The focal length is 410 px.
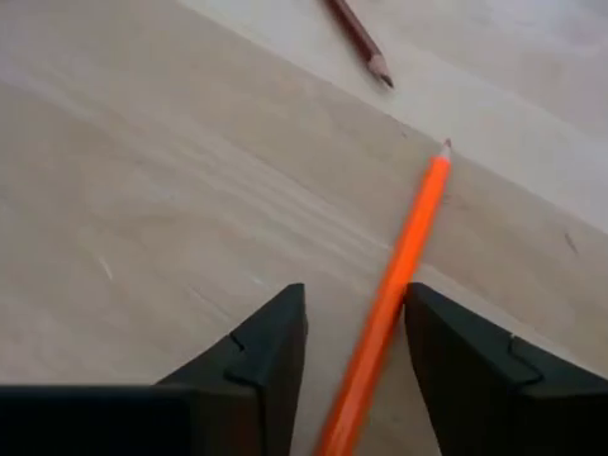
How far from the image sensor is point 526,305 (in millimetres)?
97

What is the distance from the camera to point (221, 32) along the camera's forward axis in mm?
133

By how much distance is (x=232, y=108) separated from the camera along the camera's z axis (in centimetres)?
11.8

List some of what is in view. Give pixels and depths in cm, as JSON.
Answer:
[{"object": "tabletop", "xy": [96, 190], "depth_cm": 10.0}, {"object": "orange pencil", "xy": [394, 274], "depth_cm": 9.6}]

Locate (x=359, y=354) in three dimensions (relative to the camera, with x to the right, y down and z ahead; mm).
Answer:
(12, 27, 88)

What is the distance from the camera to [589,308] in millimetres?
99

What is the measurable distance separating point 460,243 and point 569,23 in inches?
4.86

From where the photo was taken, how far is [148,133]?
4.32 inches

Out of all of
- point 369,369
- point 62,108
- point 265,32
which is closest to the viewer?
point 369,369

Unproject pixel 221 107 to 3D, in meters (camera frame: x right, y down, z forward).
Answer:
(-0.024, -0.034, 0.117)

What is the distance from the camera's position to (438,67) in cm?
13.8

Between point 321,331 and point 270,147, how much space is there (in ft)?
0.169

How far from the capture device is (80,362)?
0.081 metres

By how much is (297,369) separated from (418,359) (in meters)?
0.028

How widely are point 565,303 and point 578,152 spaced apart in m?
0.054

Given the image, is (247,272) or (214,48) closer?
(247,272)

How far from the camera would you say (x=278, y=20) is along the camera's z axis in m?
0.140

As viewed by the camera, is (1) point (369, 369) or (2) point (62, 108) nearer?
(1) point (369, 369)
